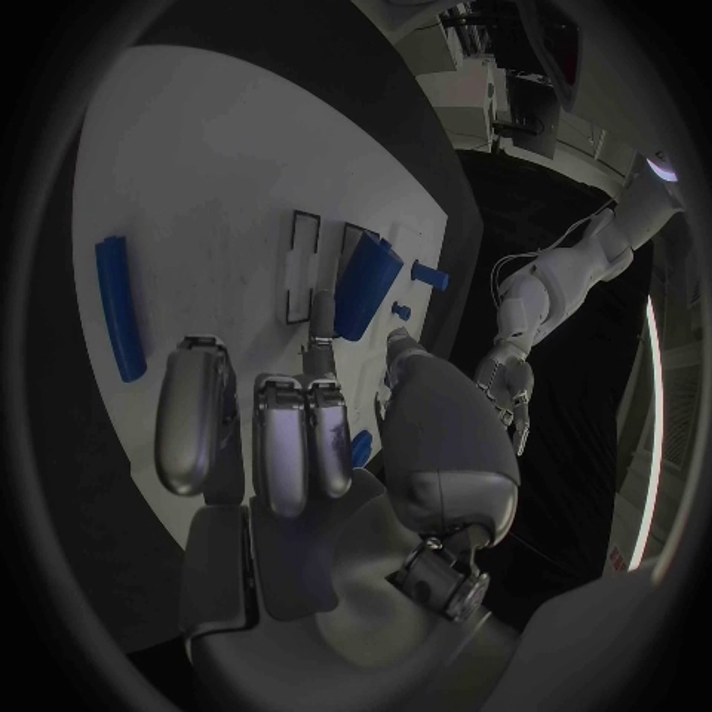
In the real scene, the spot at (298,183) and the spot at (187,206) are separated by 7 centimeters, point to point.
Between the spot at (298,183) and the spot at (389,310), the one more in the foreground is the spot at (298,183).
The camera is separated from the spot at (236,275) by 10 centimeters.
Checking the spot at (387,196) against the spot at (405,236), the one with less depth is the spot at (387,196).
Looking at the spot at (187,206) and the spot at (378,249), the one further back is the spot at (378,249).
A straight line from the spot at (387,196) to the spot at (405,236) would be 4 centimeters long.
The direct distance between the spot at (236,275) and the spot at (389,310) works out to 16 centimeters.
